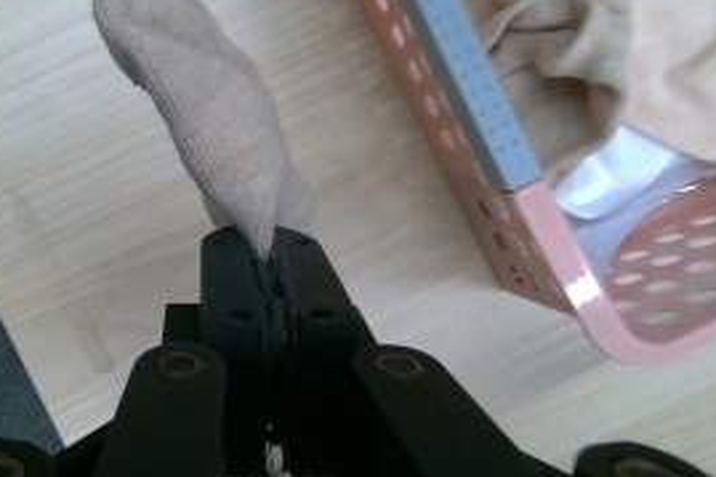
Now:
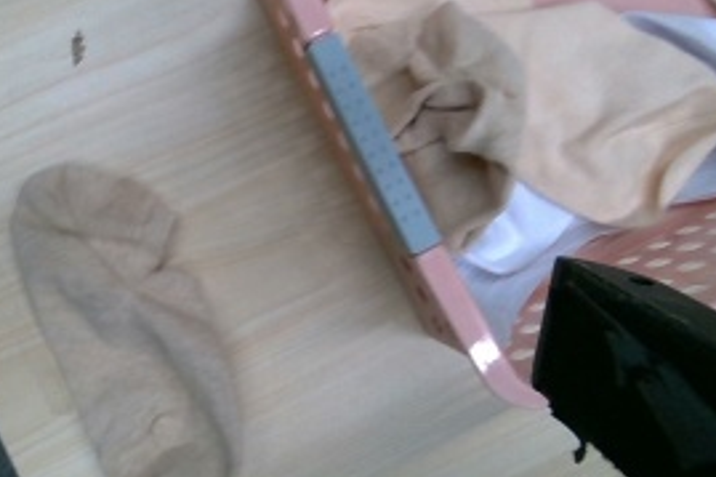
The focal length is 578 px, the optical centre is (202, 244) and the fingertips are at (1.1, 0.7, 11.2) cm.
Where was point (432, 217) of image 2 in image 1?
[532, 147]
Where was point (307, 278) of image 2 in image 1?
[369, 225]
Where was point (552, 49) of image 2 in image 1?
out of view
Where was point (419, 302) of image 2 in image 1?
[495, 250]
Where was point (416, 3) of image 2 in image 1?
out of view
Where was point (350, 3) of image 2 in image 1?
out of view
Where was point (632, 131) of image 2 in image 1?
out of view
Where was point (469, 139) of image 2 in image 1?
[571, 60]
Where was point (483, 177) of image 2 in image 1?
[582, 105]
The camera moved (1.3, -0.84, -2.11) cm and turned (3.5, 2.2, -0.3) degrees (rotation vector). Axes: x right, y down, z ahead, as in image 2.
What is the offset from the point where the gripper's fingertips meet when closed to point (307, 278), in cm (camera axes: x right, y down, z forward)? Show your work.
In image 1: (369, 225)
Lens distortion: small
Without the rotation = (369, 225) rotated by (-3.5, -2.2, 0.3) degrees = (345, 261)
Parallax in x = 345 - 307 = 38 px
Pixels from centre = 345 - 202 = 143 px
Depth = (focal length * move right - pixels from centre * move ahead) / parallax = (578 * 1.3 - 143 * (-2.11)) / 38 = (751.4 - (-301.73)) / 38 = 1053.13 / 38 = 27.7 cm
Right of the camera = (x - centre x) * depth / focal length = (307 - 202) * 27.7 / 578 = 5.0 cm
Down from the camera = (y - centre y) * depth / focal length = (278 - 244) * 27.7 / 578 = 1.6 cm
From the fingertips = (right, down, depth) - fingertips = (5.0, 1.6, 27.7) - (1.1, 0.7, 11.2) = (3.9, 0.9, 16.5) cm
If I closed now, would that point be between the fingertips? no
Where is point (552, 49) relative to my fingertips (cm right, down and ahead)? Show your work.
In image 1: out of view, so can't triangulate
Depth ~ 25.6 cm
Right of the camera ~ 15.7 cm
Down from the camera ~ -8.7 cm
From the fingertips = (right, down, depth) - fingertips = (15.7, -8.7, 25.6) - (1.1, 0.7, 11.2) = (14.6, -9.4, 14.4) cm
If I closed now, would that point be between the fingertips? no
